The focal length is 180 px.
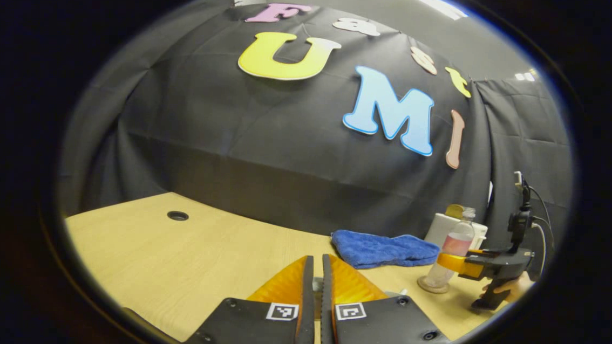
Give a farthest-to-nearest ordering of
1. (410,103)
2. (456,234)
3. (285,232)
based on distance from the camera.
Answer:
(410,103) → (285,232) → (456,234)

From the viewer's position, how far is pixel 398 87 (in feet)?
1.814

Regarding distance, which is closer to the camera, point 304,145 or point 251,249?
point 251,249

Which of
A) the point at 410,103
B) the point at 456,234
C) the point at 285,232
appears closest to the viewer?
the point at 456,234

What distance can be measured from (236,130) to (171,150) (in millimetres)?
264

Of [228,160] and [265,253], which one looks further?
[228,160]

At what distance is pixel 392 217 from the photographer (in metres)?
0.535

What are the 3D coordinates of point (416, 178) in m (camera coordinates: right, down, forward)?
(0.406, 0.020, 0.544)

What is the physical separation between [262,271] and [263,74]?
2.072ft

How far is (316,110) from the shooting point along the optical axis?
0.523 metres

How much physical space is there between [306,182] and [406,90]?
59.4 centimetres

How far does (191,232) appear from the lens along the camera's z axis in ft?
0.980

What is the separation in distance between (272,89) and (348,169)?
392mm

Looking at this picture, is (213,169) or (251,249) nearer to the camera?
(251,249)

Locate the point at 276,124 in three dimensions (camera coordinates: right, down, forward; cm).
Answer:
(-9.3, -16.6, 50.9)

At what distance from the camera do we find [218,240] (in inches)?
12.08

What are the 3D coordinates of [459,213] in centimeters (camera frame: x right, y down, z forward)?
(54.0, 15.7, 41.1)

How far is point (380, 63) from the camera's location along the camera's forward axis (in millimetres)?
555

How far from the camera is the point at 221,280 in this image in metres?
0.184

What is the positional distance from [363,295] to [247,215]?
0.497m

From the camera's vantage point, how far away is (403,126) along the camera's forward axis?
1.789 feet

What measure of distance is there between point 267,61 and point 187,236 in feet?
2.136

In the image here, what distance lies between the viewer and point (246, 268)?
0.240m
